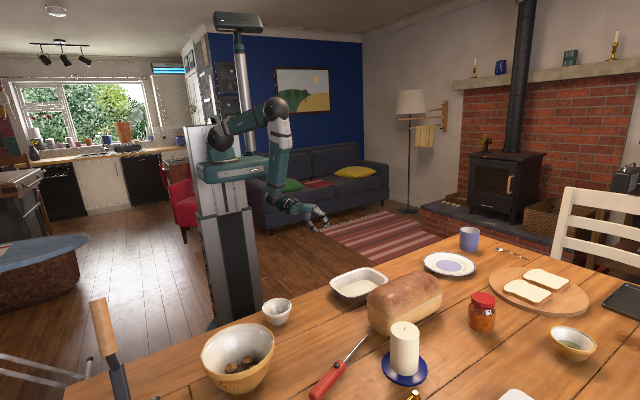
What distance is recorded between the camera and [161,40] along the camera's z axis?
418.9cm

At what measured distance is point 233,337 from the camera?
2.622 ft

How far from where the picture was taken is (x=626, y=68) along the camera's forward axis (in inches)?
85.97

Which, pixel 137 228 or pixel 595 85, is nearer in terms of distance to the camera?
pixel 595 85

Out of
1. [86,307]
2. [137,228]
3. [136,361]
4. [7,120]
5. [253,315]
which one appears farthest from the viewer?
[7,120]

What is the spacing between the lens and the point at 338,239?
3389 millimetres

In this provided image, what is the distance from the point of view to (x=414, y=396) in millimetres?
651

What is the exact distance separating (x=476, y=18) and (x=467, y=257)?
2.996 meters

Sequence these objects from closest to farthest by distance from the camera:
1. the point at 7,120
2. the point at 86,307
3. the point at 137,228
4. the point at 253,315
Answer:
the point at 253,315 < the point at 86,307 < the point at 137,228 < the point at 7,120

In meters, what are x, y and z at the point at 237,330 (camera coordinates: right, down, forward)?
(-0.215, 0.340, 0.804)

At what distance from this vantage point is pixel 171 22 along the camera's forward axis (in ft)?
11.292

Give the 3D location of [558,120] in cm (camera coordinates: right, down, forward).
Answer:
(208.1, -69.4, 268.9)

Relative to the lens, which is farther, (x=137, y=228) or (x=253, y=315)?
(x=137, y=228)

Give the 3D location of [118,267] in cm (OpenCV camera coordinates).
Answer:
(-200.5, 67.2, 306.6)

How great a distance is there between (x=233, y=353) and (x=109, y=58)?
5.900m

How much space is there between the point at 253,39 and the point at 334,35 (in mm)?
1199

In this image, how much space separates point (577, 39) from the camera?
2496 mm

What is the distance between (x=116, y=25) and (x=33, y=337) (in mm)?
3182

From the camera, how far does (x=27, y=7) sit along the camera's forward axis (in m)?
2.762

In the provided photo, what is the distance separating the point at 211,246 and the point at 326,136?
336.8cm

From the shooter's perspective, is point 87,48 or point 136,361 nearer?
point 136,361

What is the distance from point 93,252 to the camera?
346.3cm

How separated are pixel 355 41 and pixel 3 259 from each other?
454.7 cm
